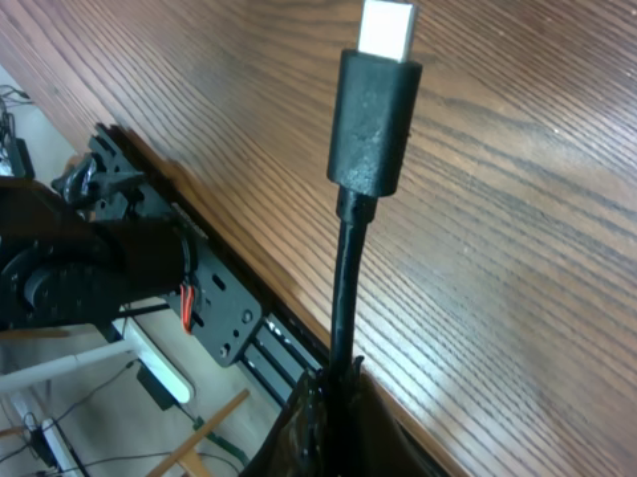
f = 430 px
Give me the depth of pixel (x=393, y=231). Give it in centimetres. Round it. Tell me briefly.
In this image, the depth of pixel (x=393, y=231) is roughly 28 centimetres.
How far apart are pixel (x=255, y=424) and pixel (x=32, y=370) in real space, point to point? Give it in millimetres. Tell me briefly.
Pixel (x=255, y=424) and pixel (x=32, y=370) are 833 millimetres apart.
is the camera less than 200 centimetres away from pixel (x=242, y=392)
yes
